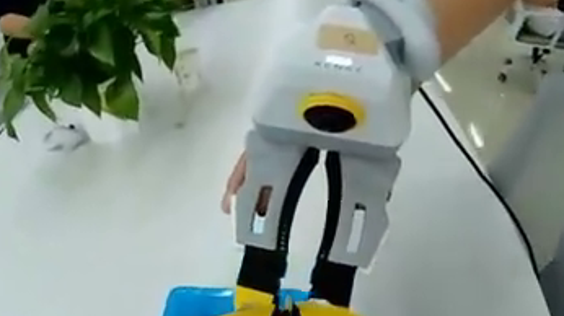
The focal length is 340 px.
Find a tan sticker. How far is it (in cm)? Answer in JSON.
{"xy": [334, 38], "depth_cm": 13.5}
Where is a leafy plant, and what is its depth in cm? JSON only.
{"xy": [88, 30], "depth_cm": 43.3}
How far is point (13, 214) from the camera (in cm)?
48.0
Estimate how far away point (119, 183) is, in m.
0.511
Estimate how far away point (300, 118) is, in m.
0.152
